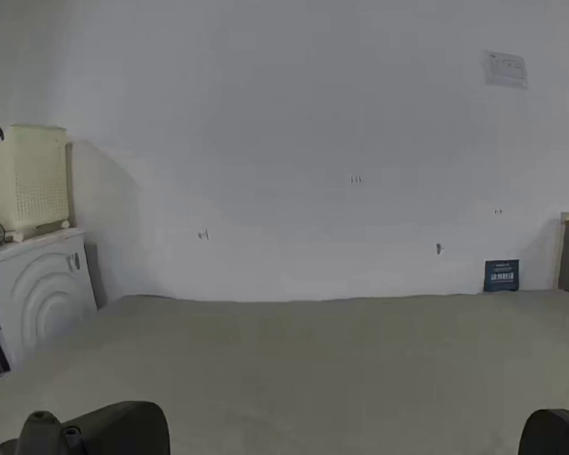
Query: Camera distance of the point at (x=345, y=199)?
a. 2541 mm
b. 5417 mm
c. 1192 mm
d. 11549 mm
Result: c
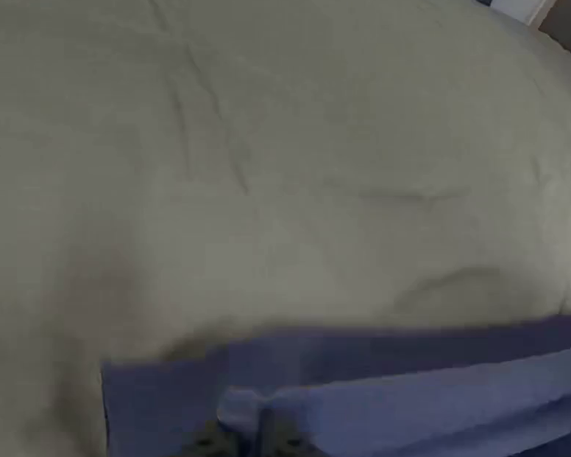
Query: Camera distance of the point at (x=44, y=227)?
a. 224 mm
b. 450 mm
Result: a
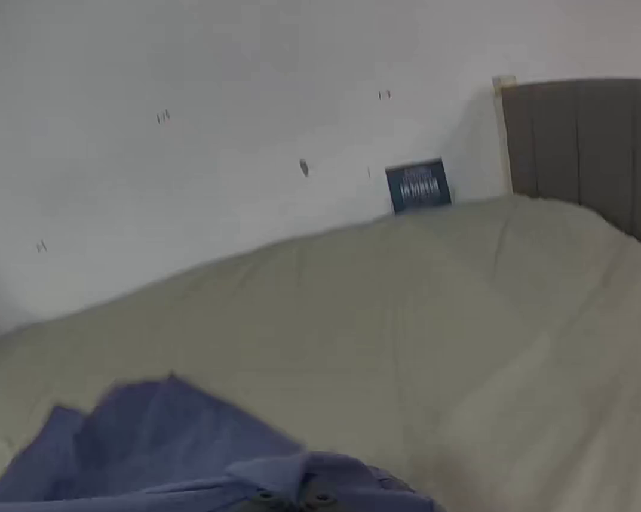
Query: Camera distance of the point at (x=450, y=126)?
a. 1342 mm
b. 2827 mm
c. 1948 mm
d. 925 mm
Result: d
